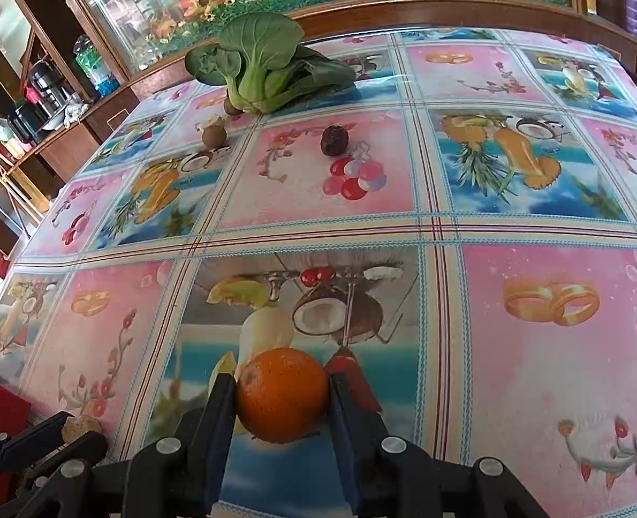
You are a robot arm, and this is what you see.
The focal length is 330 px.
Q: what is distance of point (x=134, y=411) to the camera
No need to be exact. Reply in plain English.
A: Measured from the camera, point (x=134, y=411) is 13 centimeters away.
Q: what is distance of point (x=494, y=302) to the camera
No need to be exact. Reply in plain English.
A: Measured from the camera, point (x=494, y=302) is 12 centimeters away.
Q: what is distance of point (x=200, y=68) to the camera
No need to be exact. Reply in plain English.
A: Measured from the camera, point (x=200, y=68) is 27 centimeters away.
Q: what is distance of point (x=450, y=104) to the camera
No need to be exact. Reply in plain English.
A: Measured from the camera, point (x=450, y=104) is 23 centimeters away.
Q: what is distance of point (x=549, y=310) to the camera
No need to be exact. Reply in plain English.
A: Measured from the camera, point (x=549, y=310) is 12 centimeters away.
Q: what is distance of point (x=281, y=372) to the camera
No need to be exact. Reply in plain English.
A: Measured from the camera, point (x=281, y=372) is 10 centimeters away.
